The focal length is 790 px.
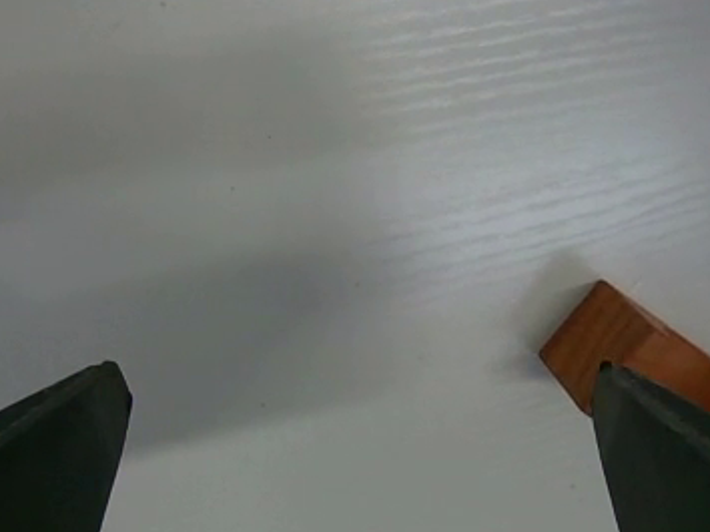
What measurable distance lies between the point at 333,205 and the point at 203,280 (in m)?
0.037

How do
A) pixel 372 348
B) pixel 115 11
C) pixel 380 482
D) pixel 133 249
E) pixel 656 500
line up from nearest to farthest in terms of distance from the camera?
pixel 656 500, pixel 115 11, pixel 133 249, pixel 372 348, pixel 380 482

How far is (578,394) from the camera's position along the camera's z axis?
0.208 meters

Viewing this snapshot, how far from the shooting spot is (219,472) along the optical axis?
22.2 cm

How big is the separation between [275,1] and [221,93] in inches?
0.92

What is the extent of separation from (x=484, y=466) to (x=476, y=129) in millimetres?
109

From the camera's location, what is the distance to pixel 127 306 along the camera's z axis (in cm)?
19.5

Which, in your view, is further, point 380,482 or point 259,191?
point 380,482

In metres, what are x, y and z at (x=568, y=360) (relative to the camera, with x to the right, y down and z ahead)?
(0.060, 0.026, 0.216)

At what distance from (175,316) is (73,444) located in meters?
0.073

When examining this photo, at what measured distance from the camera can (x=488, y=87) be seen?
0.625 feet

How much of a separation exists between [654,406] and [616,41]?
0.110 metres

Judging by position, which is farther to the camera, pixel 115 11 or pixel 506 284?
pixel 506 284

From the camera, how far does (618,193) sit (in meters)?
0.212

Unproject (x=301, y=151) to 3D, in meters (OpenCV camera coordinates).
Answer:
(-0.012, -0.027, 0.188)

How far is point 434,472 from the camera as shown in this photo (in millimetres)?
240

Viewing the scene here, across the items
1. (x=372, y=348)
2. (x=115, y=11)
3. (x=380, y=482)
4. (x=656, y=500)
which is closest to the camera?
(x=656, y=500)

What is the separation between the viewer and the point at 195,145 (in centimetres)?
18.2

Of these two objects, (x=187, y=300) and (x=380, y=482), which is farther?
(x=380, y=482)

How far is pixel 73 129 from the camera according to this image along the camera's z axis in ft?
0.573

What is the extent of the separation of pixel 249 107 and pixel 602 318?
4.35 inches

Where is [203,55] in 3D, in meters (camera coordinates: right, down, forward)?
(-0.033, -0.046, 0.174)

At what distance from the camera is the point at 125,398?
0.157 m
